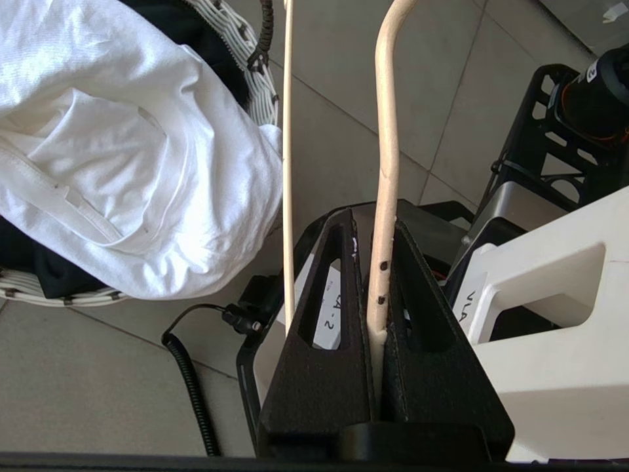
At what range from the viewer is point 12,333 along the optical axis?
0.619 m

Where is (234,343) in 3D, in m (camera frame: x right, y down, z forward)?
(-0.141, 0.191, 0.755)

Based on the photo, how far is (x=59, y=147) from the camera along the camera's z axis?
1.079ft

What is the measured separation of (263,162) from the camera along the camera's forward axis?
444mm

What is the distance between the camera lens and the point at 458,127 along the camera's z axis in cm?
110.9

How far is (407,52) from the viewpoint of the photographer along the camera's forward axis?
1071 mm

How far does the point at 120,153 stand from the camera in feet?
1.191

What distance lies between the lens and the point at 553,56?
1.367 meters

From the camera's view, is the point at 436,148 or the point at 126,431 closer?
the point at 126,431

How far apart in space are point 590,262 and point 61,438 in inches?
27.93

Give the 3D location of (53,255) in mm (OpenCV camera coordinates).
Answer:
(-221, 16, 364)

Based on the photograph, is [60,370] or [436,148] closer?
[60,370]

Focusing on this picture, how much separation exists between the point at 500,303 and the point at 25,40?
438mm

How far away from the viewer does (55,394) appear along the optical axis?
0.628m

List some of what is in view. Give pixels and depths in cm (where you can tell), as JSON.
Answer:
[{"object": "hanger", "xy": [387, 164]}, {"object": "garment", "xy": [69, 131], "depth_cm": 32.6}]

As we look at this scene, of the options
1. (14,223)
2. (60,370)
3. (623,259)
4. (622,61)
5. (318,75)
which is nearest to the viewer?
(623,259)

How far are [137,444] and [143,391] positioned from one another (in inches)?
3.14

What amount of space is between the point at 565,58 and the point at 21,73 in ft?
5.211
